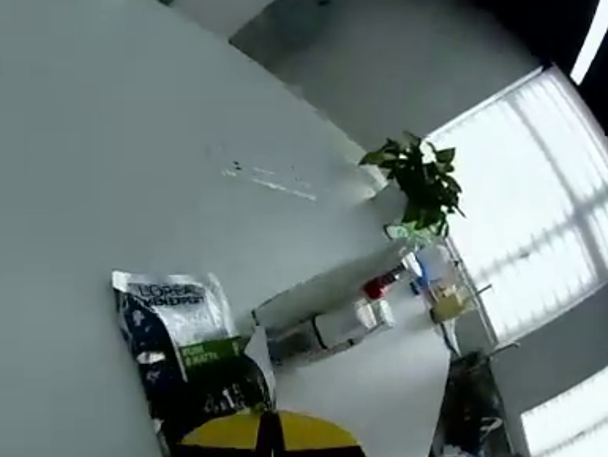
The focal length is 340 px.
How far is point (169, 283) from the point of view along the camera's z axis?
0.256 m

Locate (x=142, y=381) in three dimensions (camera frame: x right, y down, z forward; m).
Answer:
(-0.107, 0.103, 0.189)

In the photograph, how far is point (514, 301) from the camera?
2156 mm

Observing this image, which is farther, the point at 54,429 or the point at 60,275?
the point at 60,275

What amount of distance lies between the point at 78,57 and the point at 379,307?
44.1cm

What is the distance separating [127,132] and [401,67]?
8.852 feet

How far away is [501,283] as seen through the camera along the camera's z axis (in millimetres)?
2211

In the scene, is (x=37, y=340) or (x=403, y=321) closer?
(x=37, y=340)

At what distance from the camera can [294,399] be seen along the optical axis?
0.310 meters

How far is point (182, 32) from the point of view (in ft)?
2.076

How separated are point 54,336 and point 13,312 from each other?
31 millimetres

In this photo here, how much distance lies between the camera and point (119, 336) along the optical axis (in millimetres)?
195

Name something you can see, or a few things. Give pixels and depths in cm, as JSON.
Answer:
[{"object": "white table", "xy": [30, 174], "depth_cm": 19.0}, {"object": "green plant", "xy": [419, 182], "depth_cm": 110.9}, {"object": "dark sachet", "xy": [176, 329], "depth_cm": 23.0}]

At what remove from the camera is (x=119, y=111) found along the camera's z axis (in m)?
0.320

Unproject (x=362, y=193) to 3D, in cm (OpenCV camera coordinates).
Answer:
(20.5, -12.2, 115.6)

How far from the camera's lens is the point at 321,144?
3.401 feet

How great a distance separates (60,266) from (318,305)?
0.189 m

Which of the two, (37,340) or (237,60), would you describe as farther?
(237,60)
